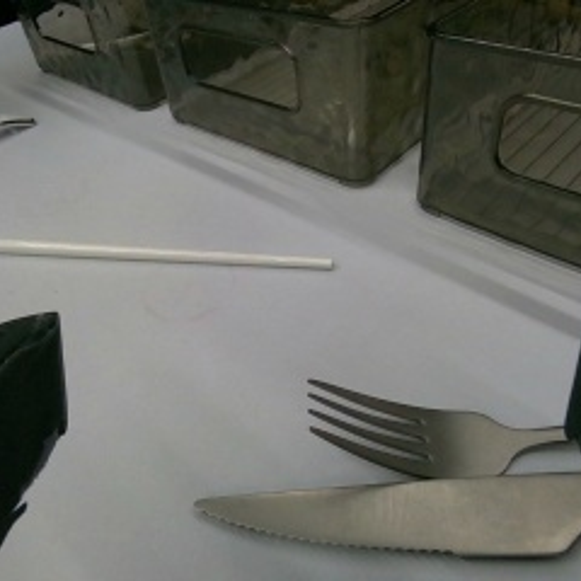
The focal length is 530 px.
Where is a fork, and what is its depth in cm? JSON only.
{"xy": [456, 444], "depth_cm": 15.5}
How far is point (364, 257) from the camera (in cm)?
21.9
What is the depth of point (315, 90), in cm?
23.4
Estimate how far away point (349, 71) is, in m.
0.218
